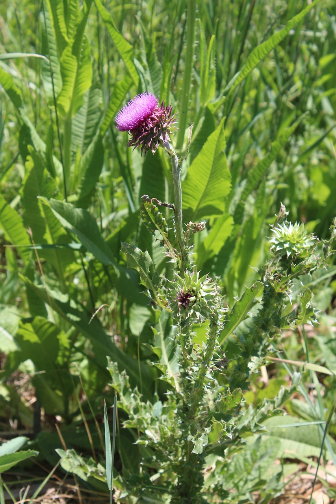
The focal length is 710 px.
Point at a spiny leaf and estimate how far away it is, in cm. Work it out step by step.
Location: (240, 311)
Opposite edges: (219, 343), (259, 282)
Span in the image = √((259 − 219)² + (343 − 282)²) = 73 px
Real span ≈ 6.9 cm
Depth = focal length × real span ÷ span in the image = 710 × 6.9 ÷ 73 = 67.1 cm
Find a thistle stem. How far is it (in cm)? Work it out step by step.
Location: (177, 203)
Opposite edges: (166, 139), (183, 270)
Span in the image = √((183 − 166)² + (270 − 139)²) = 132 px
Real span ≈ 11.3 cm
Depth = focal length × real span ÷ span in the image = 710 × 11.3 ÷ 132 = 60.8 cm
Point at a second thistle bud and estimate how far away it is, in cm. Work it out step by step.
Location: (193, 296)
Opposite edges: (184, 319), (199, 271)
Span in the image = √((199 − 184)² + (319 − 271)²) = 50 px
Real span ≈ 4.2 cm
Depth = focal length × real span ÷ span in the image = 710 × 4.2 ÷ 50 = 59.6 cm
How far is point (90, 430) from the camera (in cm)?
89.4
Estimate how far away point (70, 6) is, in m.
0.807
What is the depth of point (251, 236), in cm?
93.3
